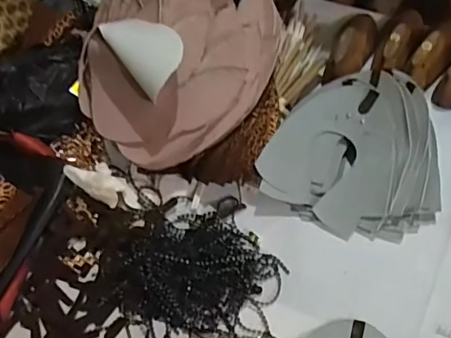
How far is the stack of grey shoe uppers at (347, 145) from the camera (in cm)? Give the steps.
Edges: (255, 163), (438, 163)
Real size ≈ 21.3 cm
Apparent size = 438 − 255 = 183 px
Focal length ≈ 490 px
Distance = focal length × real size ÷ apparent size = 490 × 21.3 ÷ 183 = 57.0 cm
